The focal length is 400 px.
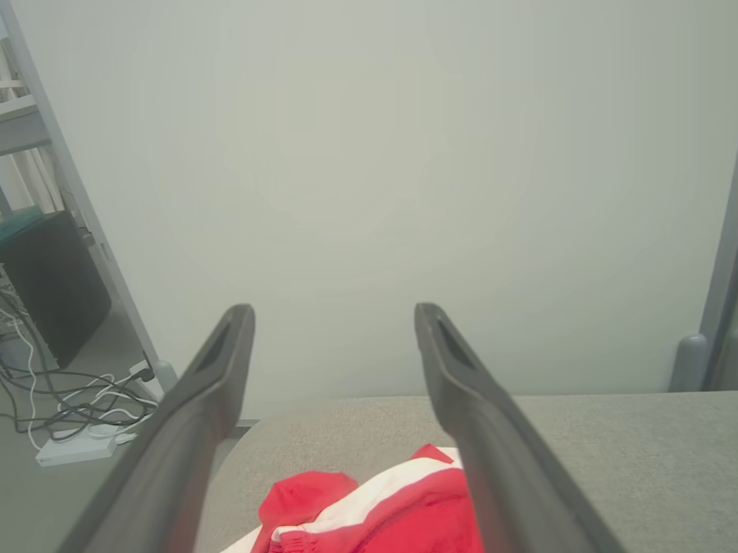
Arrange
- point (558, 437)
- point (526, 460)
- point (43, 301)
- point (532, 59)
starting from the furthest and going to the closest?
1. point (43, 301)
2. point (532, 59)
3. point (558, 437)
4. point (526, 460)

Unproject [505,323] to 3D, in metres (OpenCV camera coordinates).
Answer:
(0.221, 0.076, 0.665)

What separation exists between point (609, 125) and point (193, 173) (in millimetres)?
588

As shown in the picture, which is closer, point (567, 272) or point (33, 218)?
point (567, 272)

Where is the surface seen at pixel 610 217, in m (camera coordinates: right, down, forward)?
(0.336, -0.082, 0.578)

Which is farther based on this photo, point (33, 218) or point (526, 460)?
point (33, 218)

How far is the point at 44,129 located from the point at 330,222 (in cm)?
51.8

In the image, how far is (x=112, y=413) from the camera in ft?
3.344

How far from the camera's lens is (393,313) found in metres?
0.681

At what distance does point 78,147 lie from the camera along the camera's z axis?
2.023 ft

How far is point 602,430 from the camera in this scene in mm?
353

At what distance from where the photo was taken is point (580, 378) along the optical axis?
2.275ft

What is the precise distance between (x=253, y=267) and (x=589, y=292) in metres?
0.532

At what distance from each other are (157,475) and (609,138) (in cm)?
62.4

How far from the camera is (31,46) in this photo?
55.6 centimetres

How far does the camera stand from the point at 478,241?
2.010 feet

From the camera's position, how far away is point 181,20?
52.7 cm

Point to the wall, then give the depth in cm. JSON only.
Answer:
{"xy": [342, 138], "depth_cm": 57.3}
